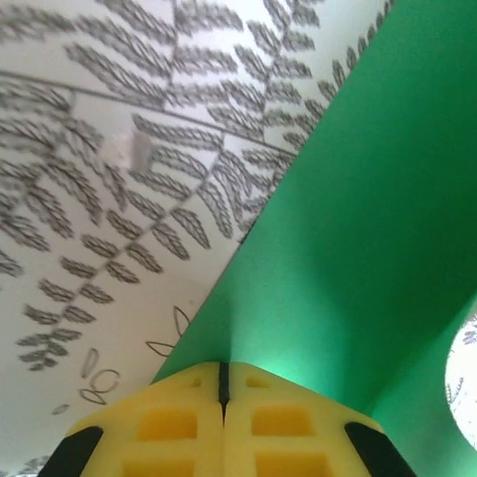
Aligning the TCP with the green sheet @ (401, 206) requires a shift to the right.
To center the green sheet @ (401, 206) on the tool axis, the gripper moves 1.7 in right and 1.5 in up.
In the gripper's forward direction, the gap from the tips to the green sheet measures 0.8 in.
